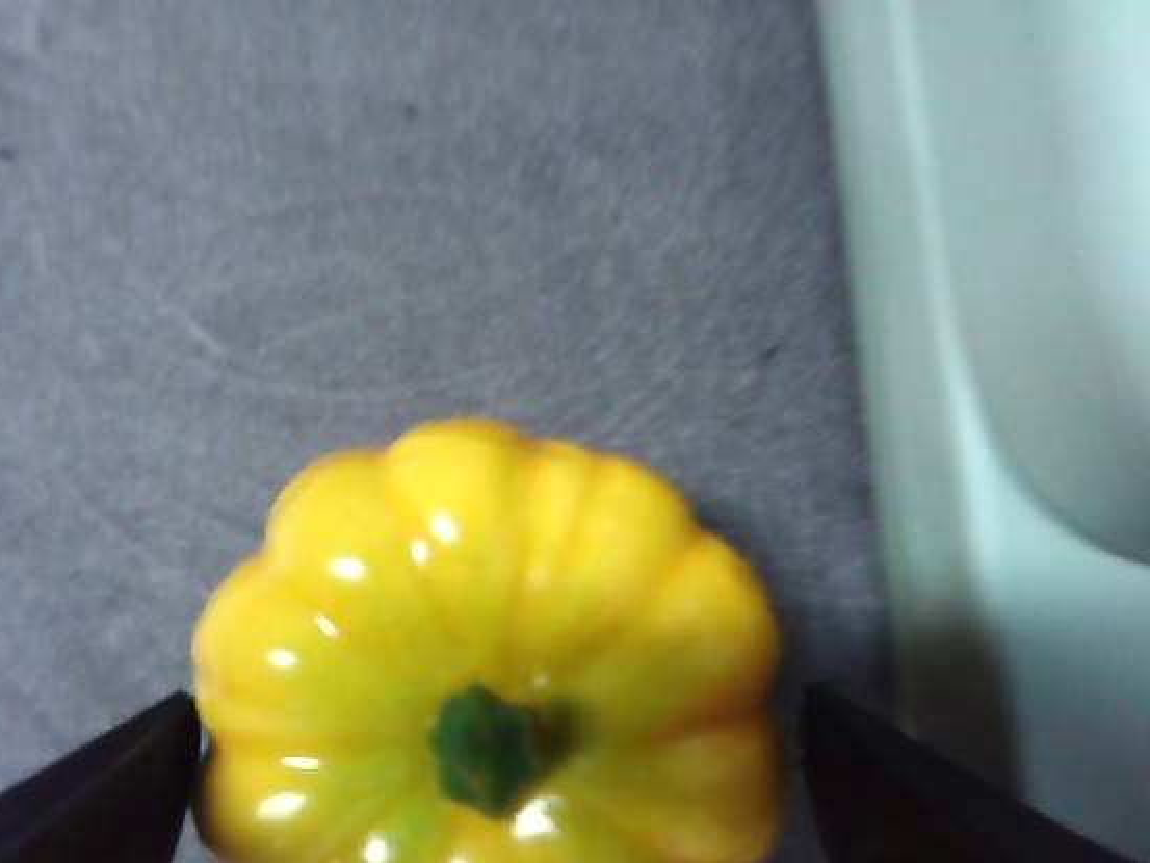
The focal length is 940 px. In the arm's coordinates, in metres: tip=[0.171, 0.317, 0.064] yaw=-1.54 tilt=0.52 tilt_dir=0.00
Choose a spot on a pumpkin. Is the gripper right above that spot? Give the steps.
Pumpkin: pixel (489, 718)
Spot straight below the gripper: (508, 721)
Gap right in the picture ≈ -0.003 m
Gap up in the picture ≈ 0.003 m
Picture right, in the arm's axes = (cos(yaw), sin(yaw)) = (cos(-1.54), sin(-1.54)) = (0.031, -1.000)
Picture up, in the arm's axes = (-sin(yaw), cos(yaw)) = (1.000, 0.031)
Move = gap right · picture right + gap up · picture up = -0.003 · (0.031, -1.000) + 0.003 · (1.000, 0.031) = (0.003, 0.003) m
Goal = tip + move = (0.171, 0.317) + (0.003, 0.003) = (0.174, 0.320) m
Length of the move = √(0.003² + 0.003²) = 0.004 m
Lined up (within 0.02 m)? 0.004 < 0.02, so yes
